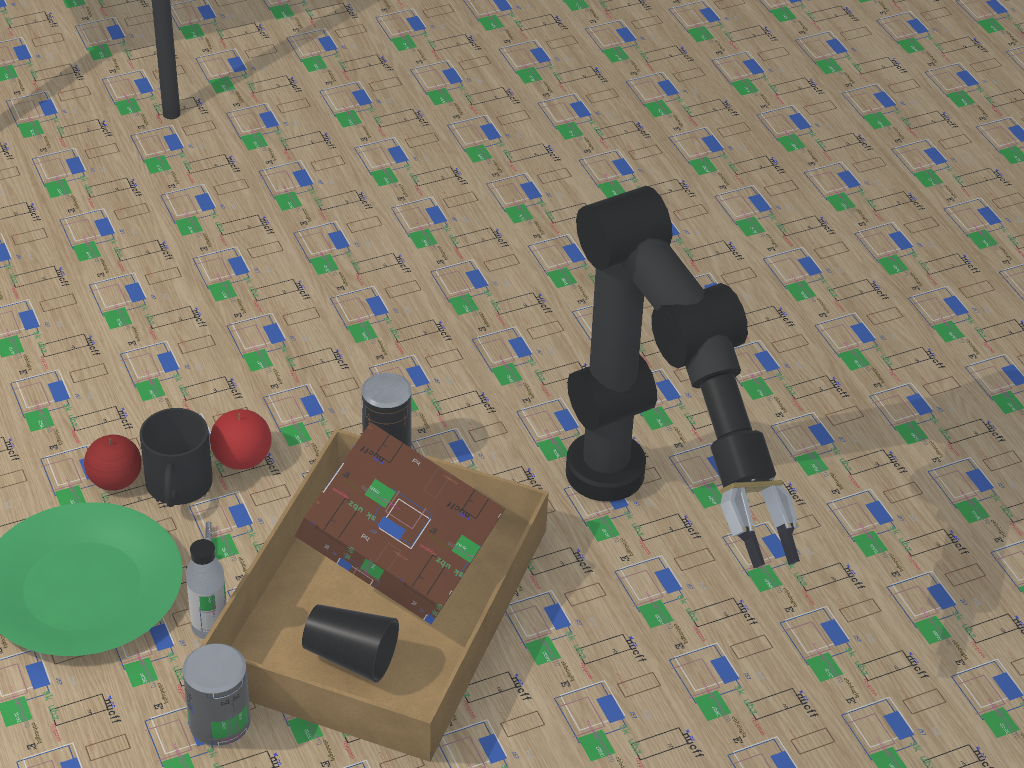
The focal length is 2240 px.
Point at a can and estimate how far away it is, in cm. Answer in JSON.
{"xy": [216, 694], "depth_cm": 260.7}
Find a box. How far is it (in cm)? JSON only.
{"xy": [399, 522], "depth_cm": 274.7}
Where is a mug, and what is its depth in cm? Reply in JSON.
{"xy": [176, 456], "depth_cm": 289.4}
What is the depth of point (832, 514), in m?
2.98
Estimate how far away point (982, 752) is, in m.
2.71
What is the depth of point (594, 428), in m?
2.89
